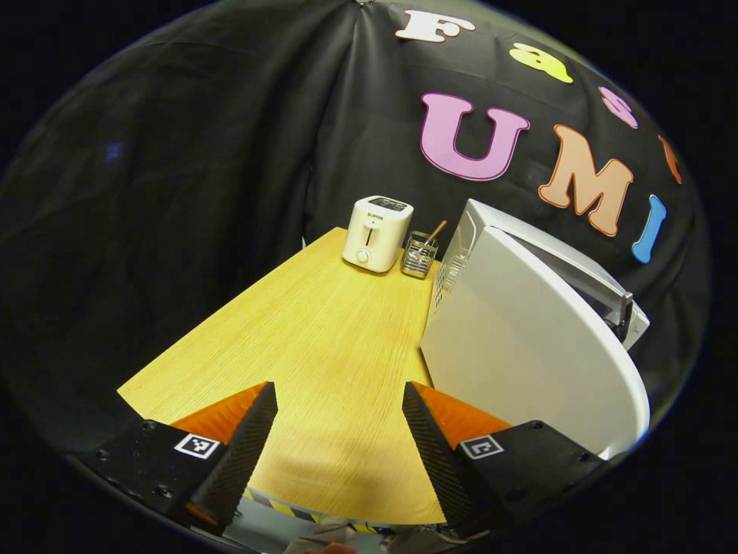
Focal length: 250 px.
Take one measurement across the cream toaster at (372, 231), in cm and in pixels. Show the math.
Physical size ≈ 13.0 cm
Edges: (349, 224), (402, 242)
Size in pixels = sqrt((402 - 349)^2 + (242 - 224)^2) = 56 px
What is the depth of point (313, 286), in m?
0.488
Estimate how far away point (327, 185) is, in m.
0.749
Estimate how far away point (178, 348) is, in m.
0.283
